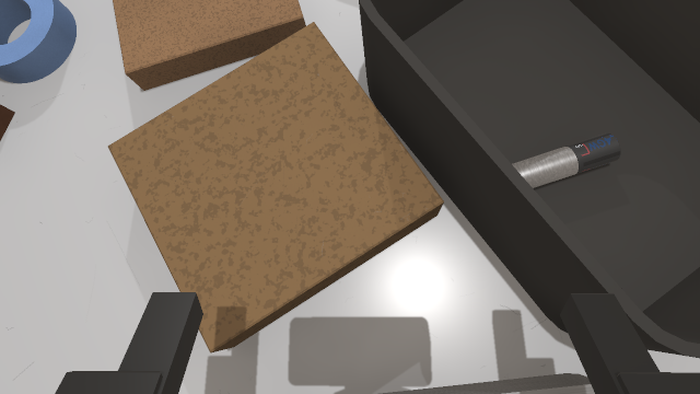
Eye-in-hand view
estimated depth of the battery at x=569, y=160	20.2 centimeters
estimated depth of the box at x=272, y=185	19.9 centimeters
estimated depth of point x=560, y=383	17.6 centimeters
estimated depth of the bin at x=548, y=104	22.5 centimeters
estimated depth of point x=118, y=11	24.4 centimeters
